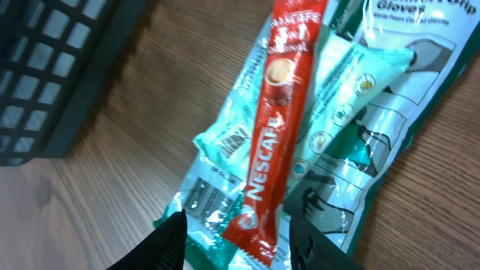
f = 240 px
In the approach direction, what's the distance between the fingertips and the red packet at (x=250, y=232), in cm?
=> 2.7
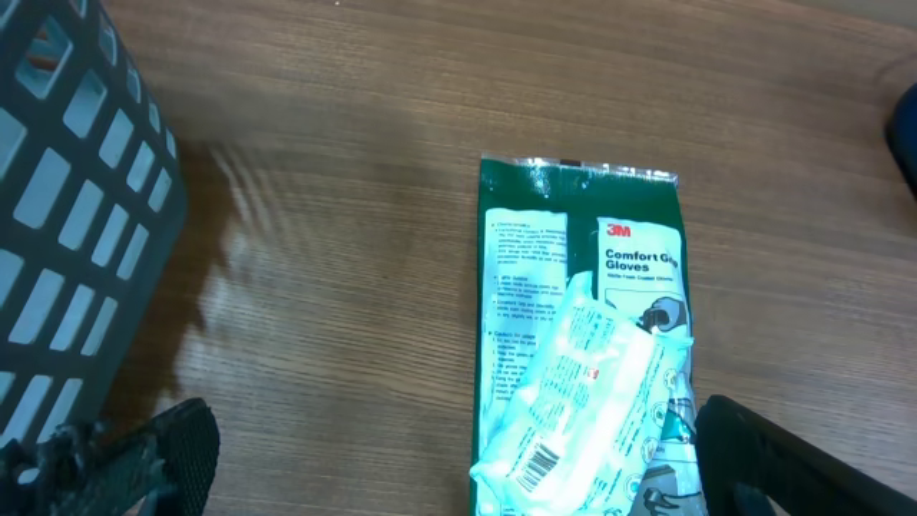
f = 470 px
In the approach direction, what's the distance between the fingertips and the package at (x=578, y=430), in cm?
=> 9.6
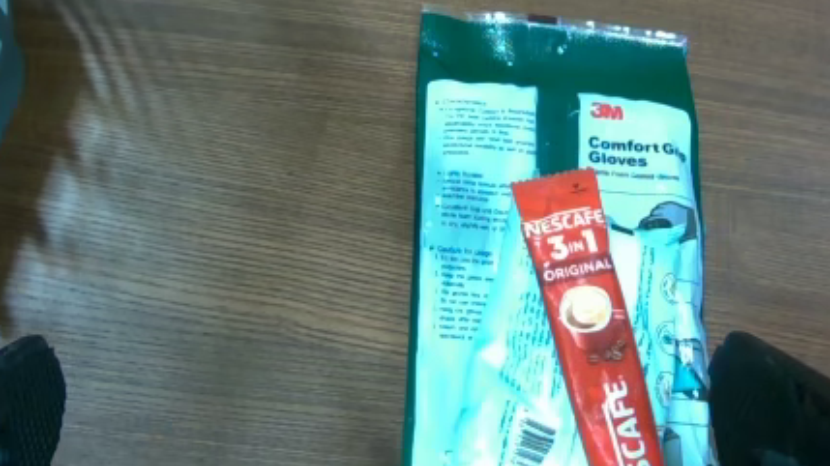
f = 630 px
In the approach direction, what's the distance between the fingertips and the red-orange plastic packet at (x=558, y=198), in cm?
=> 13.5
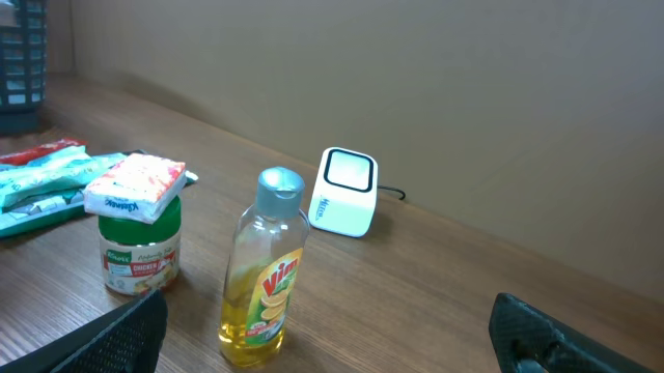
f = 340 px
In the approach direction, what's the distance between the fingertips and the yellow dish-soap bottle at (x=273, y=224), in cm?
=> 12.3
